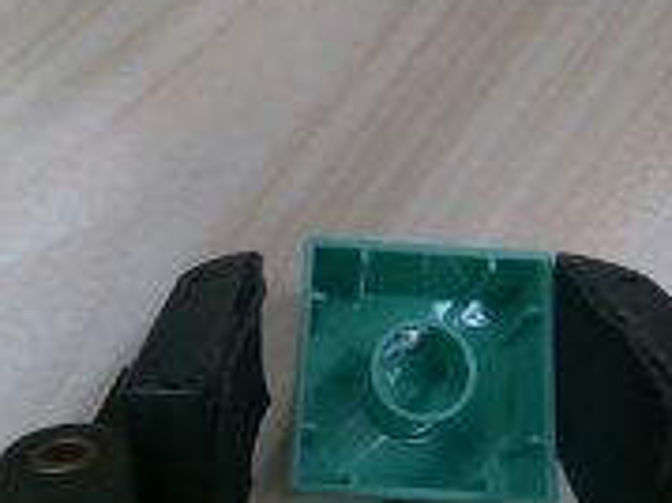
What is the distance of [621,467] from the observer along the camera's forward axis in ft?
0.26

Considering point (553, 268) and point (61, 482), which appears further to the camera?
point (553, 268)

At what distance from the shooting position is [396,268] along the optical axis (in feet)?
0.32

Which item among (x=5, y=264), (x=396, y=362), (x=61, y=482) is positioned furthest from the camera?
(x=5, y=264)

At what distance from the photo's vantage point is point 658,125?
0.450 ft

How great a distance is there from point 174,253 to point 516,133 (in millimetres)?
59

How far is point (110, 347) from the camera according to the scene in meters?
0.12

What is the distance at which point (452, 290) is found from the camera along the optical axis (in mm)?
100

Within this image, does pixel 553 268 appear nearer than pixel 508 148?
Yes

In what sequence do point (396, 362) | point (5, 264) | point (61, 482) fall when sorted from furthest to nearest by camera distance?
1. point (5, 264)
2. point (396, 362)
3. point (61, 482)

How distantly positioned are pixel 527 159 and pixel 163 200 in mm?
59

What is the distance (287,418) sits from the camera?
10.1 cm

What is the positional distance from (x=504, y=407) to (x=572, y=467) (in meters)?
0.01

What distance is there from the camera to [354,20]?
0.14m

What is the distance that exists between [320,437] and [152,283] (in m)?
0.04

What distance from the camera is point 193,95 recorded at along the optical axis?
0.14 meters

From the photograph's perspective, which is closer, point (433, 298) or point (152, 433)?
point (152, 433)

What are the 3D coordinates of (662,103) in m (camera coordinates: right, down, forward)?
(0.055, -0.025, 0.139)

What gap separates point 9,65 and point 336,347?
0.08 m

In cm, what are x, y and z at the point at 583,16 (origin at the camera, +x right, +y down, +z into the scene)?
(4.3, -4.1, 14.4)

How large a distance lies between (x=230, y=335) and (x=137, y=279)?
46mm

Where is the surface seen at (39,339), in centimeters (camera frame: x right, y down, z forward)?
(-4.5, 1.3, 12.2)

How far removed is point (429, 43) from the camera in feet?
0.46
